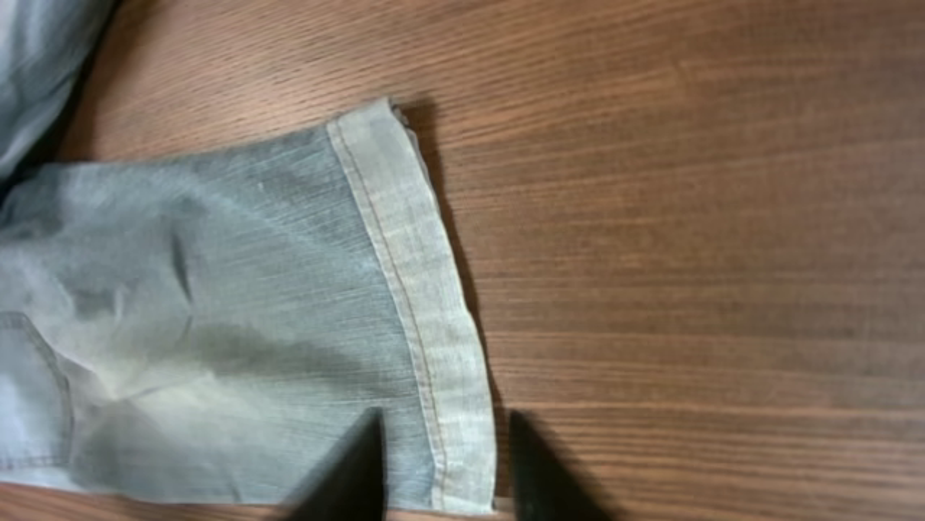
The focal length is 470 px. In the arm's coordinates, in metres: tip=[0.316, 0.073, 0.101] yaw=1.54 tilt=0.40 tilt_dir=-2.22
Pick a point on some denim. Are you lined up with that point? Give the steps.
Denim: at (233, 304)
Where the gripper would land: (545, 291)
Gap right in the picture ≈ -0.175 m
Gap up in the picture ≈ -0.026 m
Picture right, in the arm's axes = (cos(yaw), sin(yaw)) = (cos(1.54), sin(1.54)) = (0.031, 1.000)
Picture up, in the arm's axes = (-sin(yaw), cos(yaw)) = (-1.000, 0.031)
Move = gap right × picture right + gap up × picture up = -0.175 × (0.031, 1.000) + (-0.026) × (-1.000, 0.031) = (0.021, -0.176) m
New position = tip + move = (0.316, 0.073) + (0.021, -0.176) = (0.337, -0.103) m
Distance to move = √(0.021² + (-0.176)²) = 0.177 m
Lined up (within 0.02 m)? 0.177 ≥ 0.02, so no
